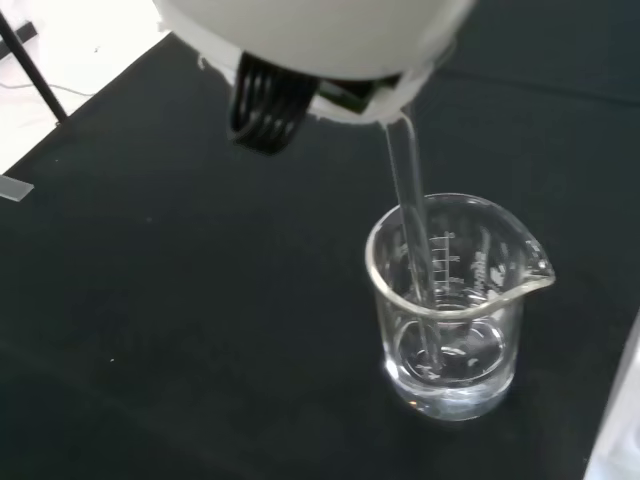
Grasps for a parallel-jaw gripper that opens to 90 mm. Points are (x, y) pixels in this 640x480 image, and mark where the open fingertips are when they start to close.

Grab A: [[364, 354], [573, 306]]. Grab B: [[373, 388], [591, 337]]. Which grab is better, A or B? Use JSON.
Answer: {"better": "A", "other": "slips"}

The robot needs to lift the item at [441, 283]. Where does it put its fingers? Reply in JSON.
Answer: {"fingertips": [[354, 288], [564, 293]]}

